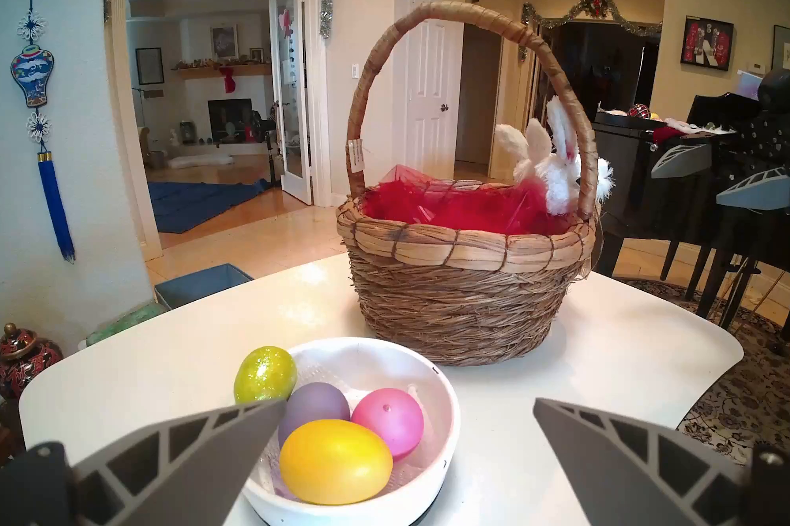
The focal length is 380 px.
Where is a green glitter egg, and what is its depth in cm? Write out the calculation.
Pixel: (264, 373)
Endpoints: (236, 376), (296, 370)
Span in pixels = sqrt((296 - 236)^2 + (376 - 370)^2) = 60 px
True span ≈ 3.5 cm
Depth = focal length * true span / span in pixels = 380 * 3.5 / 60 = 22.2 cm
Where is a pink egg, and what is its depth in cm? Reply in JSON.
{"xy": [387, 422], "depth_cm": 20.0}
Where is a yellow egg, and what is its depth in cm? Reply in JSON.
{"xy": [335, 460], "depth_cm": 16.9}
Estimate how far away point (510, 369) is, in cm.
34.0
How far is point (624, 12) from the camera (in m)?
3.42
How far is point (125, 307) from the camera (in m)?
1.26
